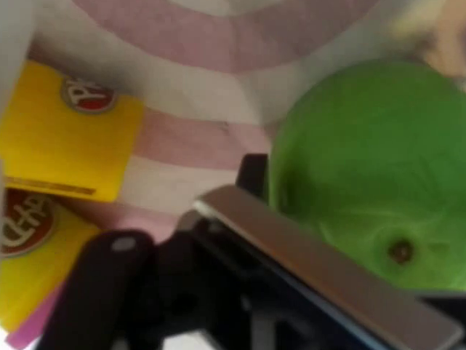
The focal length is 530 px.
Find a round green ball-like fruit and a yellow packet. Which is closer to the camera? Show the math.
Round green ball-like fruit: at (389, 176), depth ≈ 13.9 cm
Yellow packet: at (66, 132), depth ≈ 16.5 cm
Comparison: 13.9 < 16.5
Closer to the camera: round green ball-like fruit
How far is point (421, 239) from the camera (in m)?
0.14
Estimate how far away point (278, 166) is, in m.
0.15
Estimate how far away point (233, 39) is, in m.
0.18
